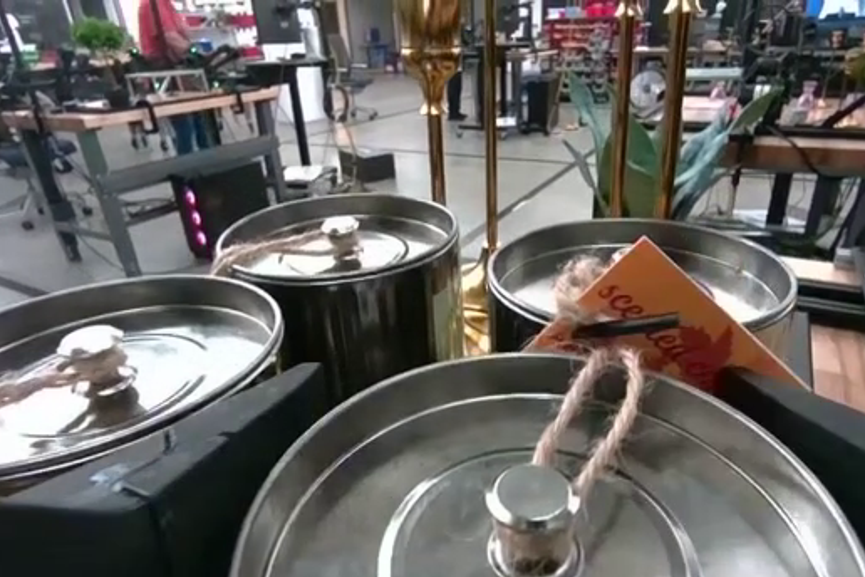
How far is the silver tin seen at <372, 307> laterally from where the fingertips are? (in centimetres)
3.7 centimetres left

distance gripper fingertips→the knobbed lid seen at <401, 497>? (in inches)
approximately 1.3 inches

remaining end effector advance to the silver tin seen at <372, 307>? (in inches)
approximately 1.6 inches

